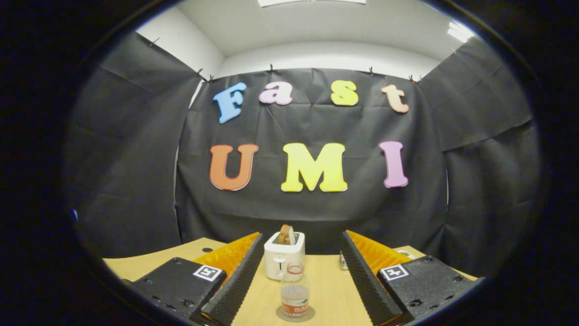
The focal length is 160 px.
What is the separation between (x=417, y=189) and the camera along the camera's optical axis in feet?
2.292

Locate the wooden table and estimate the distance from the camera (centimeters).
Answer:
(326, 287), 35.4 centimeters

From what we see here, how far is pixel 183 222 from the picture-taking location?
88.5cm

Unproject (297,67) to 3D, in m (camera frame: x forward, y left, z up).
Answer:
(1.134, -0.050, 0.916)

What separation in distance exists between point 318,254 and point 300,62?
77.66 inches

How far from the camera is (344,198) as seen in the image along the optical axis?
75.5cm

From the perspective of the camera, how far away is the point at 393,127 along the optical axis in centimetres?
83.1

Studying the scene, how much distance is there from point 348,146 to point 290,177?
0.374m

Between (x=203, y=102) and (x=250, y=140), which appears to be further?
(x=203, y=102)

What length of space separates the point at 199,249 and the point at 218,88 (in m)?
1.397

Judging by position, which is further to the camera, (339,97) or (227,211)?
(339,97)

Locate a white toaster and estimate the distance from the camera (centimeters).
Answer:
(284, 255), 42.0 centimeters

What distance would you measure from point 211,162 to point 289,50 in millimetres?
1846

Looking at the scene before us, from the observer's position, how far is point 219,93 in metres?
1.176

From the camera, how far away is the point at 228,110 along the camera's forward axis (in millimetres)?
1088

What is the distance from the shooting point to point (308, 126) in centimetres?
92.7

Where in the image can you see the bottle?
(295, 292)

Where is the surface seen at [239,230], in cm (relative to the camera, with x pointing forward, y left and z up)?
(78.9, 28.0, -41.9)

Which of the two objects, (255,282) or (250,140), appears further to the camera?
(250,140)

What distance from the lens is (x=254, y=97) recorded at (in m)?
1.081
